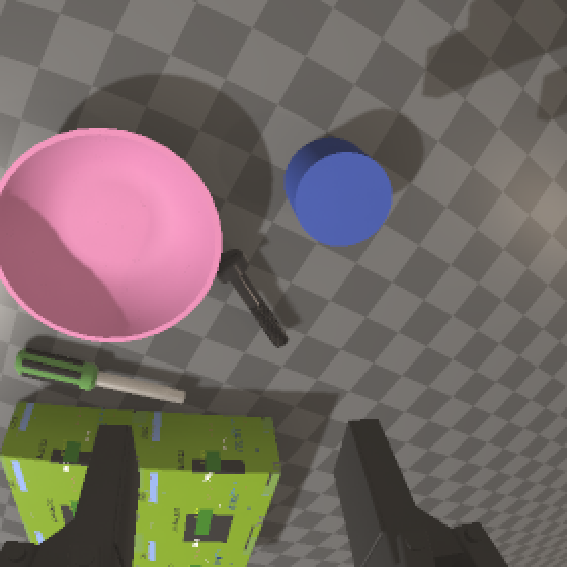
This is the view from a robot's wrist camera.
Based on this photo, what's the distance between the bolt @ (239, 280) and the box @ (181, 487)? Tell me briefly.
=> Looks like 13.9cm.
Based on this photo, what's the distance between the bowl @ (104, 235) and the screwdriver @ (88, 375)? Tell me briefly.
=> Looks like 8.9cm.
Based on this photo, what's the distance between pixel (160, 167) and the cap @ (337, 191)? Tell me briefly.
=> Looks like 8.2cm.
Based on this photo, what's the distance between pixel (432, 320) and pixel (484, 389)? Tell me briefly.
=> Looks like 9.6cm.
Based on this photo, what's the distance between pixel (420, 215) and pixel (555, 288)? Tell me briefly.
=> Looks like 13.3cm.
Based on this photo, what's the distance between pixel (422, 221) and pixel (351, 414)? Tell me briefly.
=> Looks like 15.1cm.
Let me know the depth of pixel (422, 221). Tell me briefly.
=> Pixel (422, 221) sits about 26.6cm away.
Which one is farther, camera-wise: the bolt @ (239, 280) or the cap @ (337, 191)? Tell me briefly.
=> The bolt is farther.
